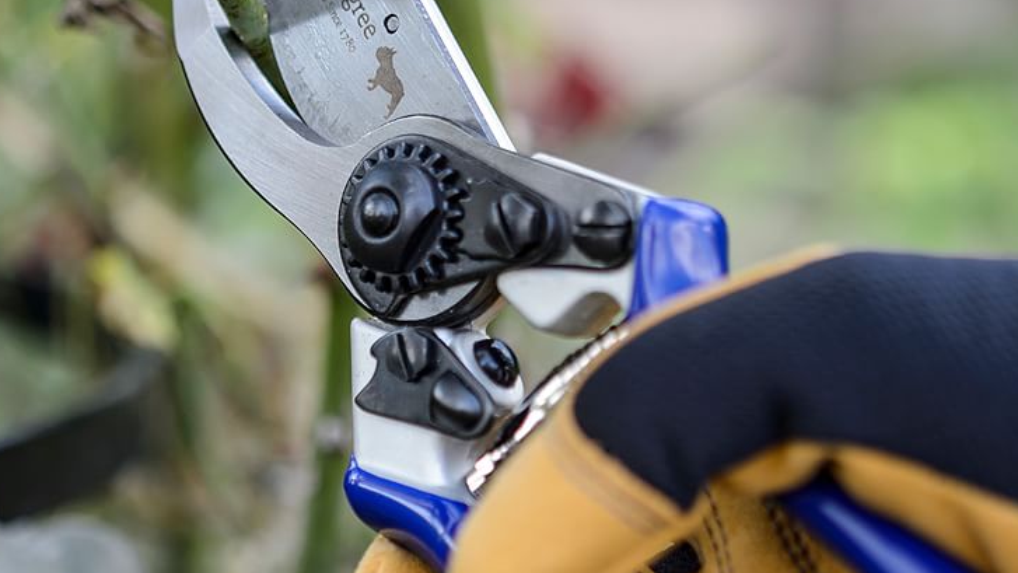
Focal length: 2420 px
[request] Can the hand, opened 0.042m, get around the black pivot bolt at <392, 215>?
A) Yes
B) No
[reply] A
